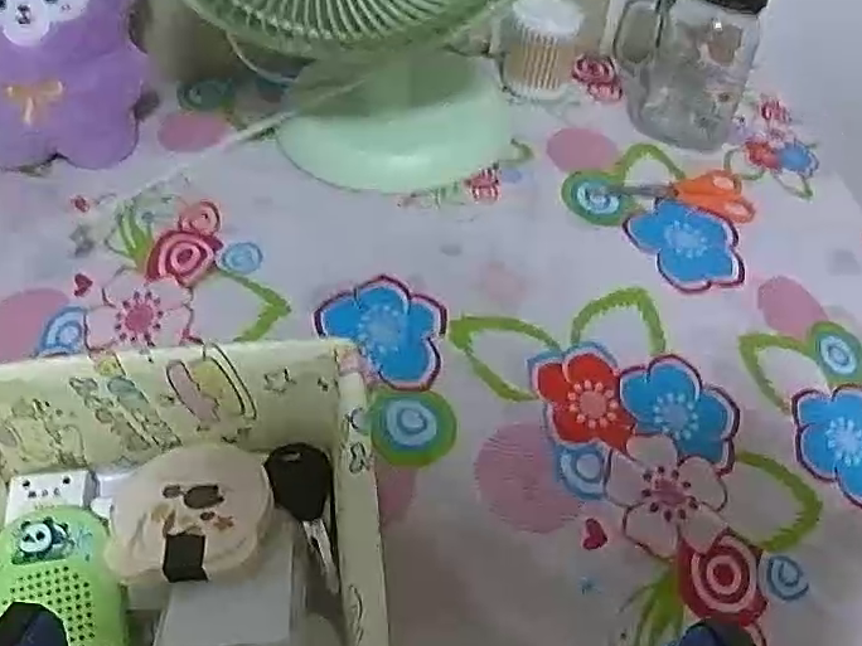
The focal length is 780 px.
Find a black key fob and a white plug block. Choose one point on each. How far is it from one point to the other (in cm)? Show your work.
Black key fob: pixel (299, 482), depth ≈ 34.7 cm
White plug block: pixel (51, 493), depth ≈ 35.7 cm
Offset in the image plane ≈ 12.5 cm
Depth offset = 35.7 - 34.7 = 1.0 cm
Distance = √(offset in the image plane² + depth offset²) = √(12.5² + 1.0²) = 12.5 cm
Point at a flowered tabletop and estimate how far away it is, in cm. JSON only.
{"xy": [611, 587], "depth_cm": 35.5}
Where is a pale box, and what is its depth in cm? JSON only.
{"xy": [227, 631], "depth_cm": 27.5}
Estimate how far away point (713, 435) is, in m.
0.400
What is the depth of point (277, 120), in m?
0.531
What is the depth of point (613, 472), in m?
0.390
